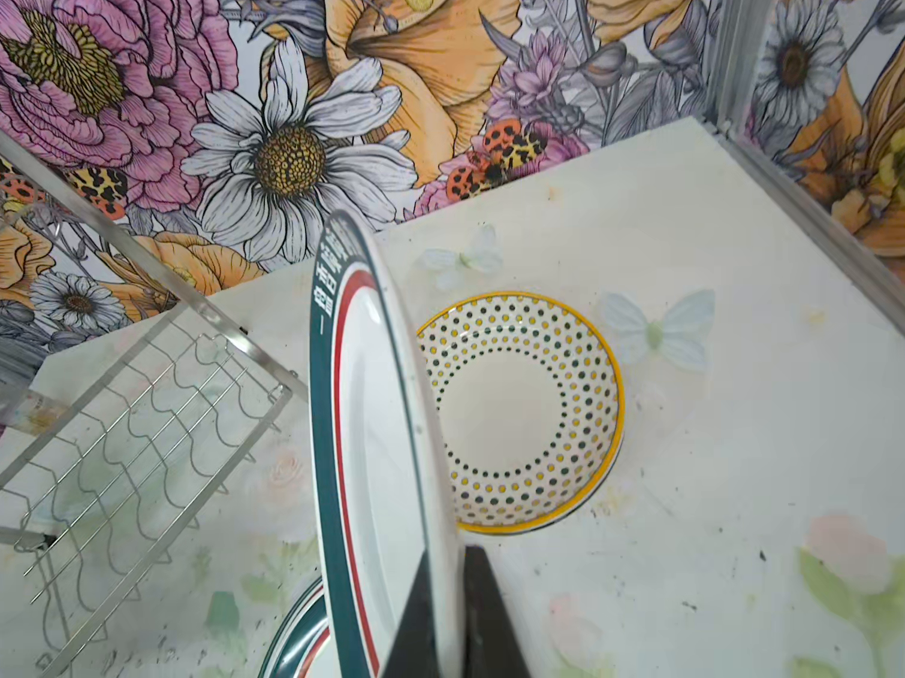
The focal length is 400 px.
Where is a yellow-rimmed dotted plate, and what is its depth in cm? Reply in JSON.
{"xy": [522, 367], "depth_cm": 38.8}
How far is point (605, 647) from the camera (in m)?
0.28
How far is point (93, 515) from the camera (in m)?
0.47
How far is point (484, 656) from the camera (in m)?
0.06
